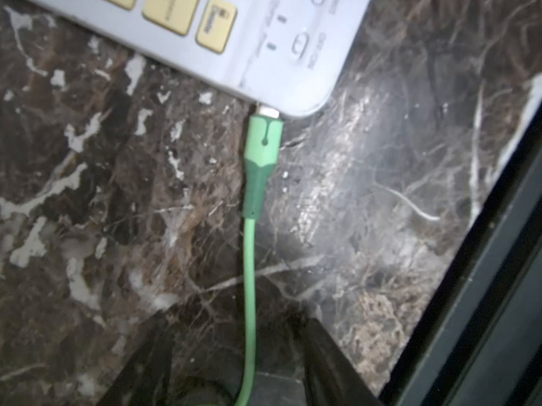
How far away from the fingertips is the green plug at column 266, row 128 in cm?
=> 6.9cm
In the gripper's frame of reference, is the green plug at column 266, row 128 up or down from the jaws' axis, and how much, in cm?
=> up 6.6cm
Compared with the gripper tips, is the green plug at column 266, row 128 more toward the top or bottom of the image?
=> top
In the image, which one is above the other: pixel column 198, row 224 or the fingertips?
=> pixel column 198, row 224
